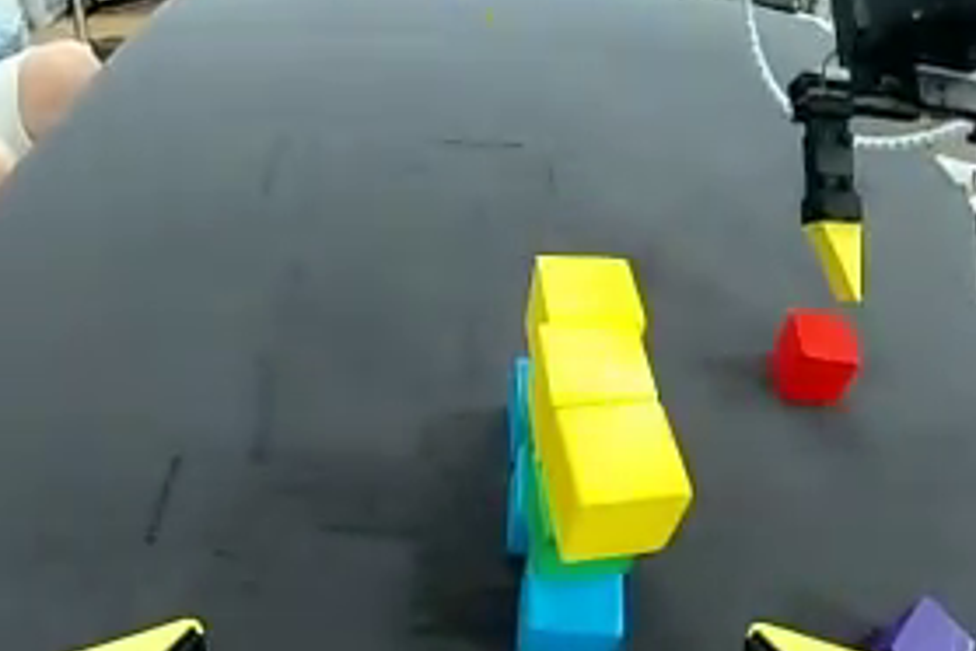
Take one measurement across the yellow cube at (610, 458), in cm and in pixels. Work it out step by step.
True size: about 4.0 cm
Endpoints: (600, 405), (630, 553)
Apparent size = sqrt((630 - 600)^2 + (553 - 405)^2) = 151 px
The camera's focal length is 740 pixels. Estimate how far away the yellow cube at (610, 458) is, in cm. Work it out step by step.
Depth = focal length * true size / apparent size = 740 * 4.0 / 151 = 19.6 cm
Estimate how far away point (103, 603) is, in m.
0.23
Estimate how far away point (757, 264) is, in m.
0.39
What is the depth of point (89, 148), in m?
0.42
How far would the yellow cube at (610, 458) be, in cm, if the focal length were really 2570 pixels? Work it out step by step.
Depth = focal length * true size / apparent size = 2570 * 4.0 / 151 = 68.1 cm
